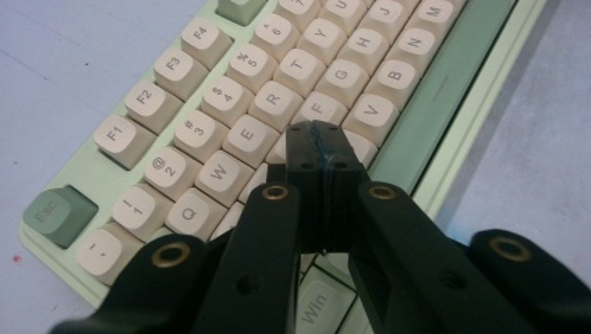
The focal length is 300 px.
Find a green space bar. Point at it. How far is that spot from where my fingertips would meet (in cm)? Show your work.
Where the fingertips would meet: pixel (309, 154), depth ~ 10.8 cm
Green space bar: pixel (446, 89), depth ~ 11.8 cm
Ahead = object depth - fingertip depth = 11.8 - 10.8 = 1.0 cm
Right of the fingertips ~ 5.4 cm
Down from the fingertips ~ -2.6 cm
Distance = sqrt(ahead**2 + right**2 + down**2) = sqrt(1.0**2 + 5.4**2 + (-2.6)**2) = 6.1 cm
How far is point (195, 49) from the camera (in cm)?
13.2
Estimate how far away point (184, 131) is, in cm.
12.1
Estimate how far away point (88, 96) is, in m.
0.183
